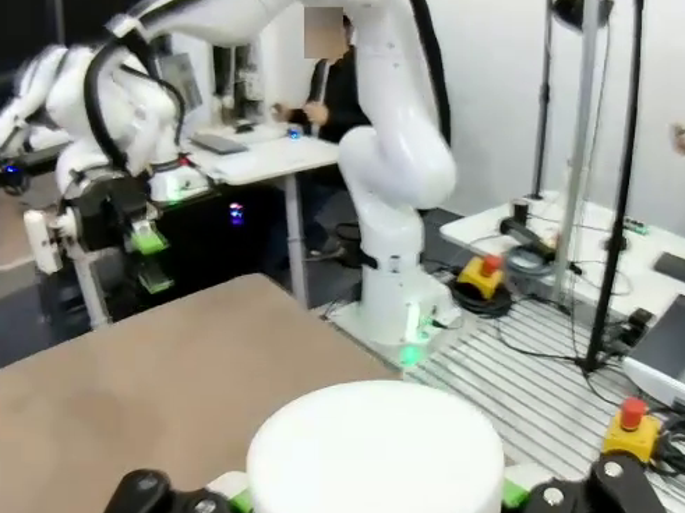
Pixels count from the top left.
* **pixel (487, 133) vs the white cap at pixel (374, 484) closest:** The white cap at pixel (374, 484)
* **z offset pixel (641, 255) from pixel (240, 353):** 0.428 m
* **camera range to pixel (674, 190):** 2.173 m
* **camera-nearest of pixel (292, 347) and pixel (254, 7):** Pixel (254, 7)
